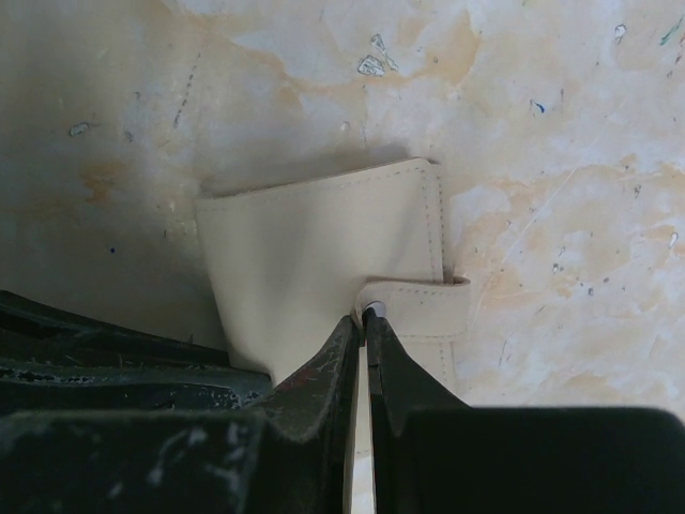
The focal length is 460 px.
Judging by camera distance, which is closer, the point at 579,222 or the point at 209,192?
the point at 209,192

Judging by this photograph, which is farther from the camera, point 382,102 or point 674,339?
point 674,339

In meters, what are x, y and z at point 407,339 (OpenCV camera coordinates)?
(0.023, 0.029, 0.163)

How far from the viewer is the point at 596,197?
16.5 cm

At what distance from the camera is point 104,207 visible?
0.475ft

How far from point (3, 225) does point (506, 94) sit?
0.16 m

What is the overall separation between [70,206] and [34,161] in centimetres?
1.5

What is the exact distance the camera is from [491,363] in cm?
18.5

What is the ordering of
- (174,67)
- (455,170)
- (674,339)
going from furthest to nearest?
(674,339) > (455,170) > (174,67)

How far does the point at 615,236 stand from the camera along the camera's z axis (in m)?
0.17

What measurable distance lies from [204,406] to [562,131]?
0.476 ft

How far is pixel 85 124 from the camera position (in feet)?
0.45

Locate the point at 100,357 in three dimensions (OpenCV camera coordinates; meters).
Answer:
(-0.059, 0.025, 0.118)

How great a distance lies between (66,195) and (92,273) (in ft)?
0.08

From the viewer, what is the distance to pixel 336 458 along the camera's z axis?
0.264ft

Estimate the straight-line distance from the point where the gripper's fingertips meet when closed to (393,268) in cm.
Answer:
2.0

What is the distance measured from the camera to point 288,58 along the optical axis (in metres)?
0.14

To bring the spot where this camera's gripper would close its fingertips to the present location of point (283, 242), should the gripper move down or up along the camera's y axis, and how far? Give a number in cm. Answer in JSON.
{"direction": "up", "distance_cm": 2.6}

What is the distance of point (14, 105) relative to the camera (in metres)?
0.13

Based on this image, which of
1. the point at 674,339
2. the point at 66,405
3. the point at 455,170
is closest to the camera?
the point at 66,405

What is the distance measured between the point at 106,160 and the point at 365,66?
8.1 cm

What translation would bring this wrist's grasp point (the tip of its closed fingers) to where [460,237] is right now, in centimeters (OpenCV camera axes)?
(3.5, -2.9, 1.5)

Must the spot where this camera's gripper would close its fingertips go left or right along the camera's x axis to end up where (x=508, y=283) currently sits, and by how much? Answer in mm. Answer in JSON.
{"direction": "right", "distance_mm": 57}

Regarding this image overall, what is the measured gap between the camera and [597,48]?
0.15 metres

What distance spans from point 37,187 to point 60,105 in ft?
0.08

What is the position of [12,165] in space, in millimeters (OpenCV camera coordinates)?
(-93, -26, 138)

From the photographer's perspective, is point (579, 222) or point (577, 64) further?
point (579, 222)
